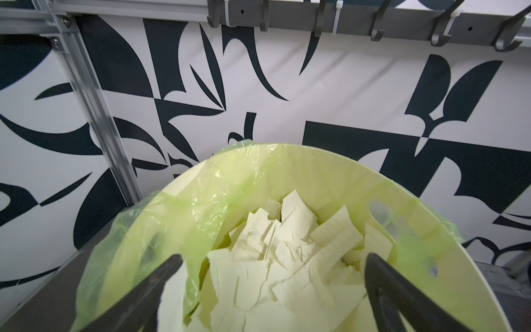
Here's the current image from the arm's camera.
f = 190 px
> Sideways move to line up with the smooth plastic bin located at (470, 276), please.
A: right by 15 cm
B: left by 15 cm
A
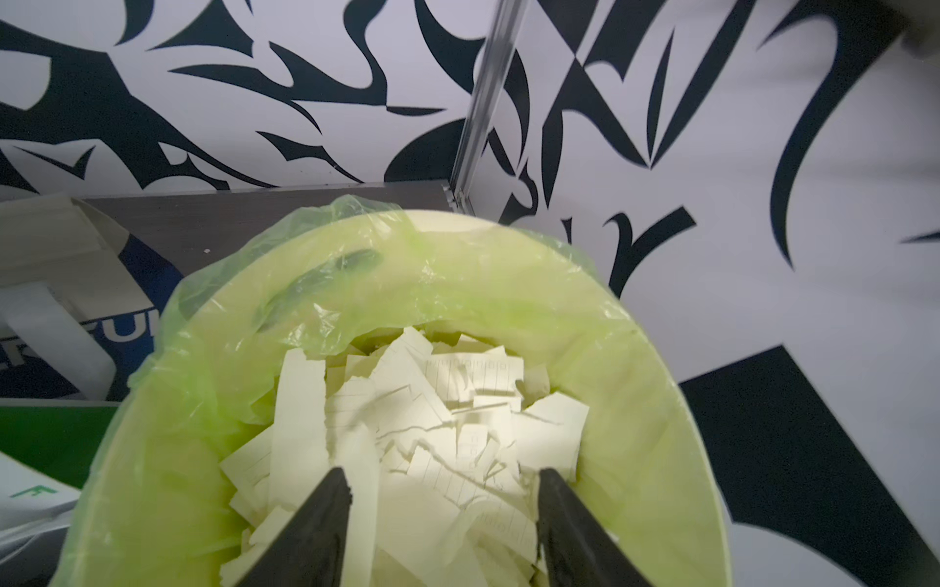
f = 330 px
> Sideways move to line up with the green-lined bin located at (656, 366), please.
A: right by 11 cm
B: left by 11 cm
A
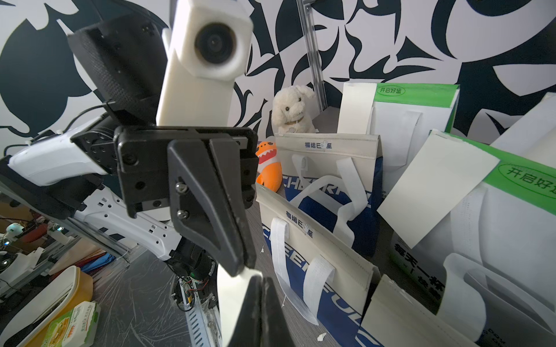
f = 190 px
> Sideways move to line up with the standing bags located at (433, 185), please.
A: right by 21 cm
B: left by 21 cm
A
